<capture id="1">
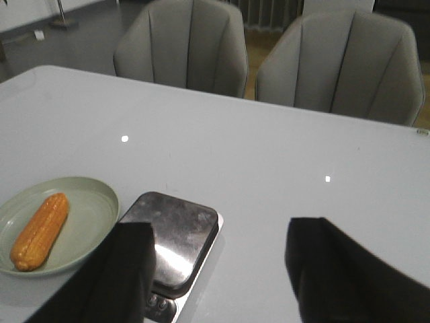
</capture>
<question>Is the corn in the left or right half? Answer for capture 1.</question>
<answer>left</answer>
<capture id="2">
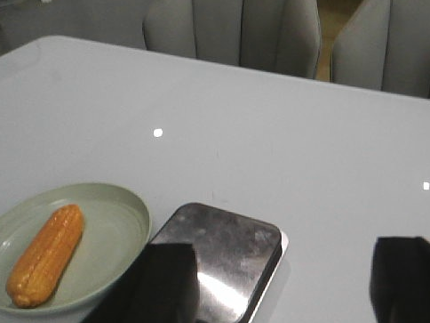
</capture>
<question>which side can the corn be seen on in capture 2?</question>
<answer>left</answer>
